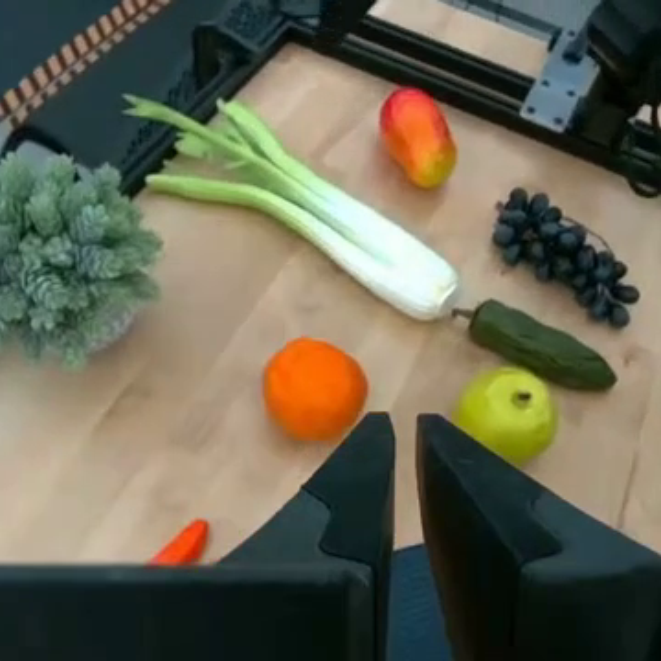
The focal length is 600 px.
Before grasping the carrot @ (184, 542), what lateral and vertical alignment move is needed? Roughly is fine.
0.12 meters left, then 0.21 meters down
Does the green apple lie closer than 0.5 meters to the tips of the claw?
Yes
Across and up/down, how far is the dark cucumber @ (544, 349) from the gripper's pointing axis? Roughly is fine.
0.15 meters right, then 0.12 meters down
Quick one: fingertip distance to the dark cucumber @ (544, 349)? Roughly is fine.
~0.40 meters
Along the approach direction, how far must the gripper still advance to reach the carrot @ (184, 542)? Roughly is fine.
~0.22 meters
